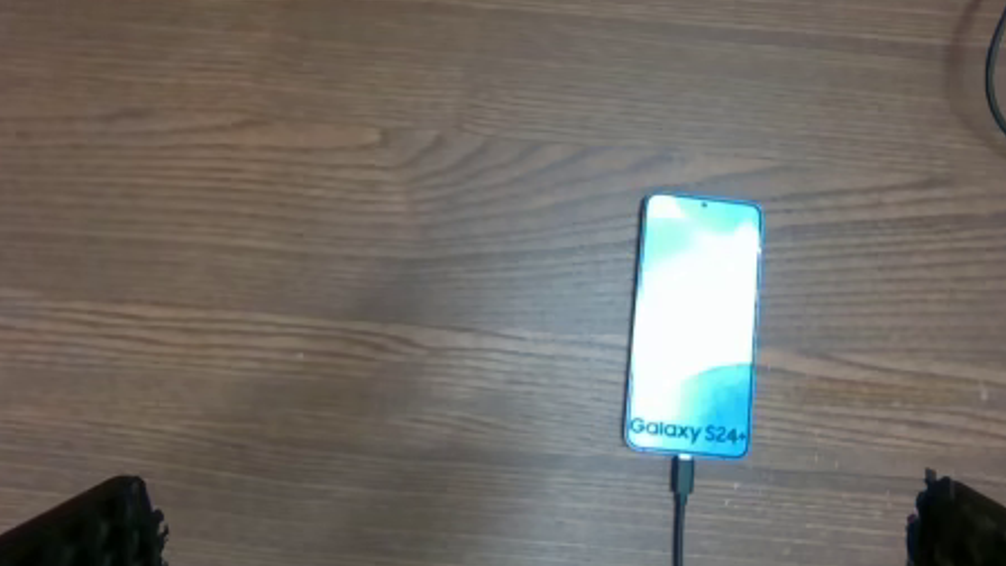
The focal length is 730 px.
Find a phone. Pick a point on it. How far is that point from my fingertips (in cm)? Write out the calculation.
Where the fingertips would meet: at (513, 522), depth ≈ 9.5 cm
Phone: at (701, 232), depth ≈ 45.4 cm
Forward = object depth - fingertip depth = 45.4 - 9.5 = 35.9 cm
Right of the fingertips ≈ 11.3 cm
Down from the fingertips ≈ -5.3 cm
Distance = sqrt(forward^2 + right^2 + down^2) = sqrt(35.9^2 + 11.3^2 + (-5.3)^2) = 38.0 cm
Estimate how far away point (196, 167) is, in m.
0.452
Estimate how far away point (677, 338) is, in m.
0.444
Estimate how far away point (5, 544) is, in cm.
7.3
